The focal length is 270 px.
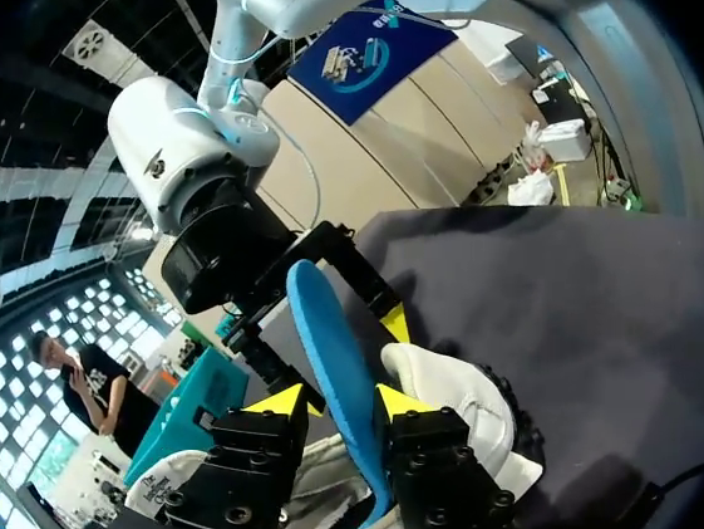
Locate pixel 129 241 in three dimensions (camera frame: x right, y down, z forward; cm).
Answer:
(-591.9, -75.5, 525.6)

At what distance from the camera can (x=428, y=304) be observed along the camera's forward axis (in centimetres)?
33.3

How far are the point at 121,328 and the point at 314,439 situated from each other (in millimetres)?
7228

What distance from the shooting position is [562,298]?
0.18 meters

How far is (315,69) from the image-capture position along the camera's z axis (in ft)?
4.86

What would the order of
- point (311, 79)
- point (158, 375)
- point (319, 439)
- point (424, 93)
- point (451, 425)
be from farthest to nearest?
1. point (158, 375)
2. point (424, 93)
3. point (311, 79)
4. point (319, 439)
5. point (451, 425)

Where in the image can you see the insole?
(319,329)

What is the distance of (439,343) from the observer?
0.867 feet

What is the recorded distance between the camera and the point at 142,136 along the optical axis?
15.7 centimetres

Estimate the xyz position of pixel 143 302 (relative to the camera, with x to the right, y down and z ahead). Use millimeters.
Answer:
(-5303, 849, 5187)

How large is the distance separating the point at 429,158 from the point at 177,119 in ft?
7.36

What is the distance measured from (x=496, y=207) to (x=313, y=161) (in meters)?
1.81

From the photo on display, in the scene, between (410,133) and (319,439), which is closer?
(319,439)

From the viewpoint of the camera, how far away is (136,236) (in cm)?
531.0

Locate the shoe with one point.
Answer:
(457,386)

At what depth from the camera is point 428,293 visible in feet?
1.15

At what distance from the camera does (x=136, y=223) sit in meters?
5.20

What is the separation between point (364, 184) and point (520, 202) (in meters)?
1.19

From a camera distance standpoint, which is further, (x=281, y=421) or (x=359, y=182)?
(x=359, y=182)
